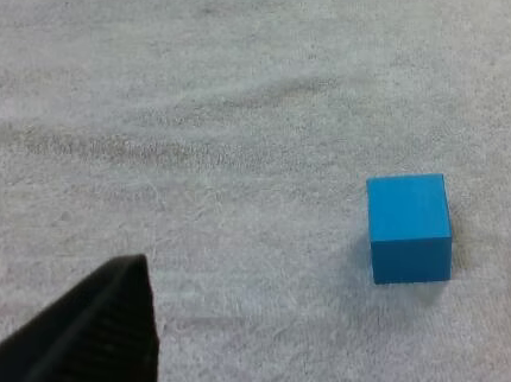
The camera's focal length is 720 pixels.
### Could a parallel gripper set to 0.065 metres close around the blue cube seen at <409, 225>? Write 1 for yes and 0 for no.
1

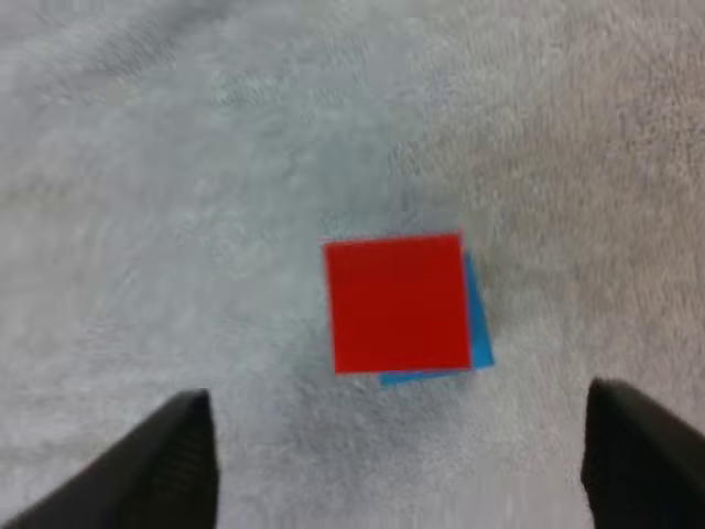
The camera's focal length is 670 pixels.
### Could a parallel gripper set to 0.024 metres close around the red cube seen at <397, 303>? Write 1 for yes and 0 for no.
0

